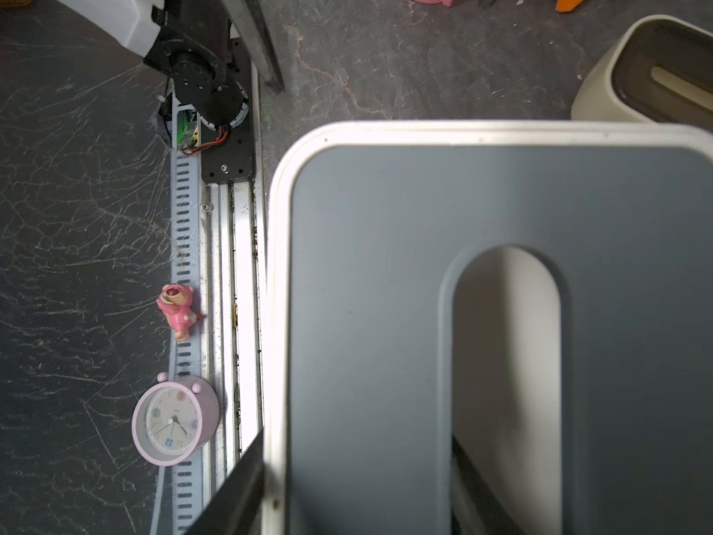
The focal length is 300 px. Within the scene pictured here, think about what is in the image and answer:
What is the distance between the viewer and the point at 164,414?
1.140 ft

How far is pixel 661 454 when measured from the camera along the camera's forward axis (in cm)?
7.4

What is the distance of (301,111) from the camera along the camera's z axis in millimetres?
415

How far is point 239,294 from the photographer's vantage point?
0.386 m

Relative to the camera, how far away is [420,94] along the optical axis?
40.6cm

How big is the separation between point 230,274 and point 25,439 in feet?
1.039

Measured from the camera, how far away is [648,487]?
7.3 cm

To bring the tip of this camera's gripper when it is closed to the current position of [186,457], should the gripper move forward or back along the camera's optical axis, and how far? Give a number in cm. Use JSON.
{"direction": "forward", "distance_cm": 23.3}

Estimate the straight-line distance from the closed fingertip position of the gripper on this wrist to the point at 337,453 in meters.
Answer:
0.020

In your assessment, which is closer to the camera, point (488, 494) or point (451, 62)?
point (488, 494)

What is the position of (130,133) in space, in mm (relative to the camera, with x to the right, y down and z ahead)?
(-318, -177, 426)

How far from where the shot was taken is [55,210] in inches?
16.42

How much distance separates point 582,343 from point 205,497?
96 mm

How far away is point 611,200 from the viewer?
7.6 cm

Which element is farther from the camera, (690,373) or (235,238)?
(235,238)

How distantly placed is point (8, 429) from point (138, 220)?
291 mm

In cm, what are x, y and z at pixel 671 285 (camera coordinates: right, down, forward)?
(8.0, 0.4, 7.5)

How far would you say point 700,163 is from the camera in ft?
0.245

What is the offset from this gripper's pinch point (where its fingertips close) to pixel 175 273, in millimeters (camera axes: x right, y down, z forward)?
(-237, -44, 298)

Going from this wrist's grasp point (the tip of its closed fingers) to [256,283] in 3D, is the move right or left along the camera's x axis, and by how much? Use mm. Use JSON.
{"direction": "left", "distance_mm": 131}

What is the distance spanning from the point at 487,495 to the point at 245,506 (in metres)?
0.058

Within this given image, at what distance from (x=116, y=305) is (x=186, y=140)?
223 millimetres

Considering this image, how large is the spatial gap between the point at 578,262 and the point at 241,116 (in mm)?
433

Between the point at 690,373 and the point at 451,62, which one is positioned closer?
the point at 690,373

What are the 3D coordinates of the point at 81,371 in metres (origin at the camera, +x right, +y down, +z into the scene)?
(-0.350, 0.124, 0.385)
